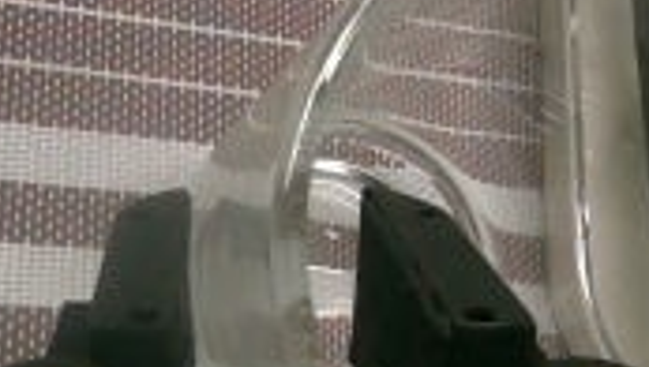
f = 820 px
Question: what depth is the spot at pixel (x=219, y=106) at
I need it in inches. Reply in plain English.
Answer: 6.4 inches from the camera.

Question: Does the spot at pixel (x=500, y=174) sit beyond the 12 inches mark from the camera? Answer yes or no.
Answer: No

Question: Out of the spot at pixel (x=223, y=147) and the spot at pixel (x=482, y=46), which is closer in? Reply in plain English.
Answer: The spot at pixel (x=223, y=147) is closer to the camera.

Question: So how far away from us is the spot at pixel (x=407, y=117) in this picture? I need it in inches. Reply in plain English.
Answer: Roughly 7.0 inches from the viewpoint.

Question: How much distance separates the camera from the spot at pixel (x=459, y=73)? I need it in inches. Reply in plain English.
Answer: The camera is 7.2 inches from the spot at pixel (x=459, y=73).

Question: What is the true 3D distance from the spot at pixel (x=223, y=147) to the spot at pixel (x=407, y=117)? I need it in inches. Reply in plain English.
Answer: ~1.7 inches

